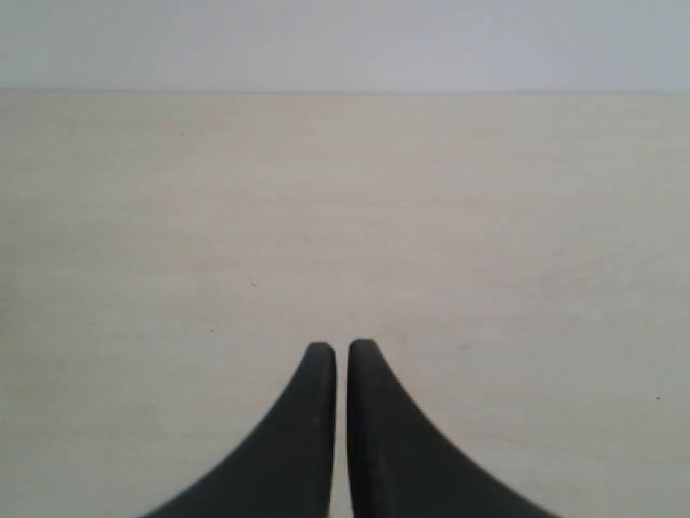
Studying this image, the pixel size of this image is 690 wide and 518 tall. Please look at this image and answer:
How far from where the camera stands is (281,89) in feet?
2.17

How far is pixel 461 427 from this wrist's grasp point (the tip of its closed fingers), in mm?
193

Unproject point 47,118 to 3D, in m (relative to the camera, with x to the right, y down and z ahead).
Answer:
(-0.344, -0.139, 0.625)

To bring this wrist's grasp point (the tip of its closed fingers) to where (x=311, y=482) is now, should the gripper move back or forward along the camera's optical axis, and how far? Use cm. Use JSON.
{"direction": "back", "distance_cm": 5.4}

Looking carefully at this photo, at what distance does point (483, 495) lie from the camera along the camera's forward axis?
63 mm

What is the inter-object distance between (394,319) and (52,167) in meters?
0.39

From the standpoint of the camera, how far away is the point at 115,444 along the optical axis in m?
0.29

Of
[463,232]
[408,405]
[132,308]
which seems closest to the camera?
[408,405]

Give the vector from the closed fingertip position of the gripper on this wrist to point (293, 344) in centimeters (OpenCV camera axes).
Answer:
(-3.1, 3.6, 21.8)

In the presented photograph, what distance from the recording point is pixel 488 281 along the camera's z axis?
0.38 metres

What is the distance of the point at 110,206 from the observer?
18.62 inches

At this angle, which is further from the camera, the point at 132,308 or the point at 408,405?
the point at 132,308

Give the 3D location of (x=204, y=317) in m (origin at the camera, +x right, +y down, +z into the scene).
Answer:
(-0.094, 0.054, 0.360)

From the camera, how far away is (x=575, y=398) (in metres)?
0.30

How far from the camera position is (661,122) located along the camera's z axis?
22.21 inches

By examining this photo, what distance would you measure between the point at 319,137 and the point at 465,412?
0.35 meters

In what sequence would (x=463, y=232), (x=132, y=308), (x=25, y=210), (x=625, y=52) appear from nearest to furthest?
(x=132, y=308) → (x=463, y=232) → (x=25, y=210) → (x=625, y=52)

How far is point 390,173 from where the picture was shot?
502mm

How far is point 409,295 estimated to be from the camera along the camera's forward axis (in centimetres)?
37.0

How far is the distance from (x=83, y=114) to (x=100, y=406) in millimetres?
436

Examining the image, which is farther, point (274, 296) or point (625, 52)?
point (625, 52)

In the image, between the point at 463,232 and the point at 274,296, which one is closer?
the point at 274,296

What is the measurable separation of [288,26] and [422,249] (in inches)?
13.73

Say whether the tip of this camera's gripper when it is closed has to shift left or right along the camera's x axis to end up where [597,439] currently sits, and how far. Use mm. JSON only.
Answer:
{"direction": "right", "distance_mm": 133}

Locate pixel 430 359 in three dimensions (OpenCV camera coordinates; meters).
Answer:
(0.053, 0.074, 0.324)

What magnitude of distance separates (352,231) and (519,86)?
1.091ft

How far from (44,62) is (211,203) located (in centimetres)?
37.5
